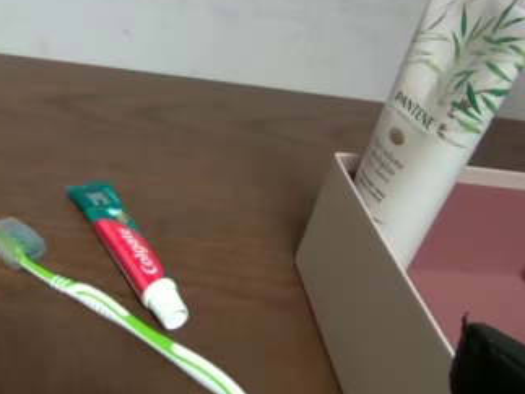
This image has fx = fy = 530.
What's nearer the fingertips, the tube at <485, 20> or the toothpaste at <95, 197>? the tube
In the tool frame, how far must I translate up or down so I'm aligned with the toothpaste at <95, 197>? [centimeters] down by 11.2 centimetres
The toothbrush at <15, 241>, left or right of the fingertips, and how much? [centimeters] left by 10.8 centimetres
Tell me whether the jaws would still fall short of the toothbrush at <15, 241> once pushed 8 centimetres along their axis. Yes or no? yes
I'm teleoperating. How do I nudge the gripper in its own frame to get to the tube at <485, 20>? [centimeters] right by 13.3 centimetres, then up by 2.8 centimetres, then forward by 17.1 centimetres
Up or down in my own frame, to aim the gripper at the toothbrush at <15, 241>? down
